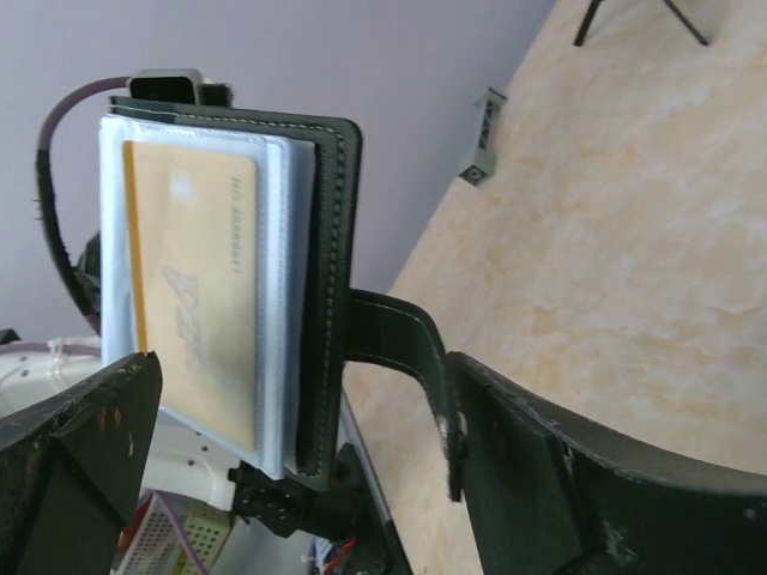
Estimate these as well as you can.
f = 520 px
Carrying the strap seen at x=394, y=340 to the gold credit card seen at x=189, y=186 means a horizontal move to the left in the frame.
The strap seen at x=394, y=340 is the target; the vertical direction the gold credit card seen at x=189, y=186 needs to travel in the image is down.
